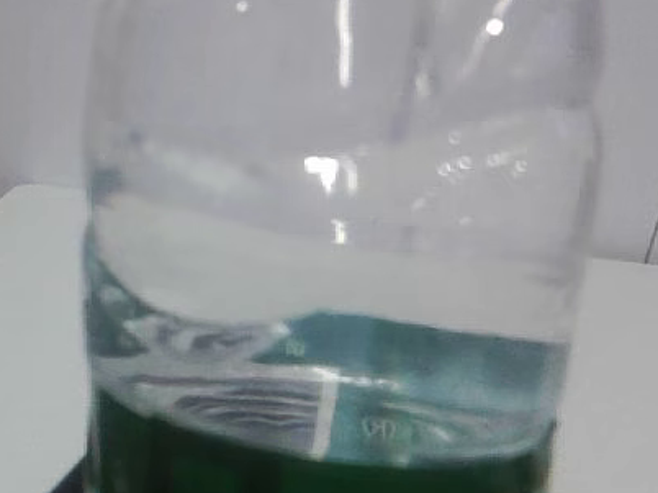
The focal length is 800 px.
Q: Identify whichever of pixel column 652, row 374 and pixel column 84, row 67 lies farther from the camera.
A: pixel column 84, row 67
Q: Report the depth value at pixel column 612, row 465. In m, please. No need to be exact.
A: 0.48 m
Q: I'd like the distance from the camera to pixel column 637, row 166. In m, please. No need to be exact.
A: 0.85 m
